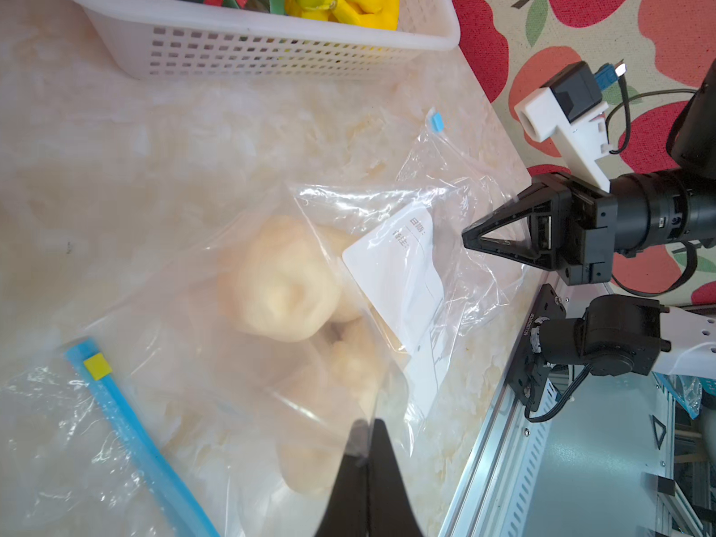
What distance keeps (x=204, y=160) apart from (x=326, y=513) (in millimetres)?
271

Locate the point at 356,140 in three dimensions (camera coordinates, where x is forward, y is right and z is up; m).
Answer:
(0.355, -0.002, 0.143)

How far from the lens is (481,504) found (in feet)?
1.166

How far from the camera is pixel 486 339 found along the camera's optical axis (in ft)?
1.352

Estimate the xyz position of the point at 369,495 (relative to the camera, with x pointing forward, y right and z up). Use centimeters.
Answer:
(6.6, 0.3, -4.6)

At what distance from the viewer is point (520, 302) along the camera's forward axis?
47.4cm

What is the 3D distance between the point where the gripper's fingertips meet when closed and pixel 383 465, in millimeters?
23

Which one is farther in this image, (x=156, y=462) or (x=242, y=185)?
(x=242, y=185)

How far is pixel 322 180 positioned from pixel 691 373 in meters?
0.449

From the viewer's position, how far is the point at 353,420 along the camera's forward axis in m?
0.239

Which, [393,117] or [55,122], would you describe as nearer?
[55,122]

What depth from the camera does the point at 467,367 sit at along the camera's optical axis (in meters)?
0.383

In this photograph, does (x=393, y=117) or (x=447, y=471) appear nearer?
(x=447, y=471)

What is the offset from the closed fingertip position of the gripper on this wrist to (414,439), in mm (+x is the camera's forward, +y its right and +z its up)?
(225, 57, -121)

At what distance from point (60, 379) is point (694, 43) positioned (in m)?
0.770

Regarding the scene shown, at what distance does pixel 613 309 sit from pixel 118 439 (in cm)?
50.7

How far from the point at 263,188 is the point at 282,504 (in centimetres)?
25.1

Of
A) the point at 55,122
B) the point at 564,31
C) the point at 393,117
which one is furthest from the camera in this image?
the point at 564,31

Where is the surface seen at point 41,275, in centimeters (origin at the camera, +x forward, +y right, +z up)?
(19.9, -20.1, -0.4)

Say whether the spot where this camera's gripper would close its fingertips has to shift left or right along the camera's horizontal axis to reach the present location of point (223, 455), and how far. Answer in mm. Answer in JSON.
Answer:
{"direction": "left", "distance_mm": 104}

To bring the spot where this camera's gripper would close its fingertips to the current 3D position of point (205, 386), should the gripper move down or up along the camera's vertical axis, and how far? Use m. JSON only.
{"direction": "down", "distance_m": 0.034}

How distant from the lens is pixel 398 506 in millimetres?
63

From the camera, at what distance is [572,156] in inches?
8.34

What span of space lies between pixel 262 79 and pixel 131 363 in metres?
0.262

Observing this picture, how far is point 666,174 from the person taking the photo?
0.212m

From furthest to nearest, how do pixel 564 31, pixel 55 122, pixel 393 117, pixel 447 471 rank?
pixel 564 31, pixel 393 117, pixel 447 471, pixel 55 122

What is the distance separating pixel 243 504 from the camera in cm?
23.3
